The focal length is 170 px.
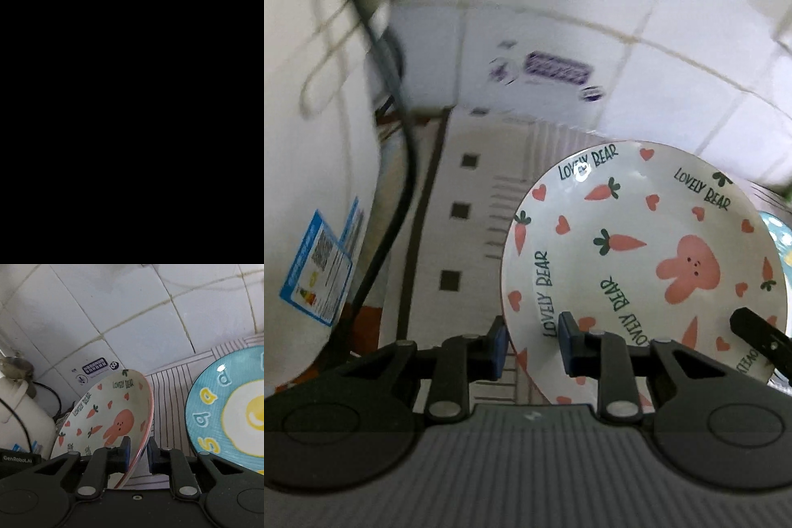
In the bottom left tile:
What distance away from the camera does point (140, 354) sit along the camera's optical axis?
1.173ft

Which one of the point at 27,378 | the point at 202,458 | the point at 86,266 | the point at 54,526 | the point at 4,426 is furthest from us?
the point at 27,378

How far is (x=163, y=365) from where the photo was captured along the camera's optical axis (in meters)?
0.364

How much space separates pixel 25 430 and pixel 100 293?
1.027ft

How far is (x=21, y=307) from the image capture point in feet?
0.976

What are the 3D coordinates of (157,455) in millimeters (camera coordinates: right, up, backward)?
(15, -36, -98)

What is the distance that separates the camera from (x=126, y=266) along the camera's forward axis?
0.789ft

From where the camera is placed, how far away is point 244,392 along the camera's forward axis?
0.187m

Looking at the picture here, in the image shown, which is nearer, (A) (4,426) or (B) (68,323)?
(A) (4,426)

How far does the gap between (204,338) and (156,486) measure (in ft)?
0.932

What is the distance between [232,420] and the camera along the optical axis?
0.175 meters

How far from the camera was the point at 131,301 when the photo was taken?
28.6 cm

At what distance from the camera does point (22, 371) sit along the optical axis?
1.137ft

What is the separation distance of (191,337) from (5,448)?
1.420ft

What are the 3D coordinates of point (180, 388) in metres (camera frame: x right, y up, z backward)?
(0.077, 0.011, -0.265)

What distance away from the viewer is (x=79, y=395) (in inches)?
17.75

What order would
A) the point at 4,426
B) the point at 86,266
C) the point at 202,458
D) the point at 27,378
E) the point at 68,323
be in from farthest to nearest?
the point at 27,378 > the point at 68,323 > the point at 4,426 > the point at 86,266 > the point at 202,458

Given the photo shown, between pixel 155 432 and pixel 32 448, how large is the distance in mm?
270

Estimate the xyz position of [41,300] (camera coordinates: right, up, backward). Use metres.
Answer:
(-0.195, 0.206, -0.288)

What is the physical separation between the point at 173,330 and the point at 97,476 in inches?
12.24

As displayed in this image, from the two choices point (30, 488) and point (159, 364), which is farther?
point (159, 364)

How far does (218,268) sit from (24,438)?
50.2cm
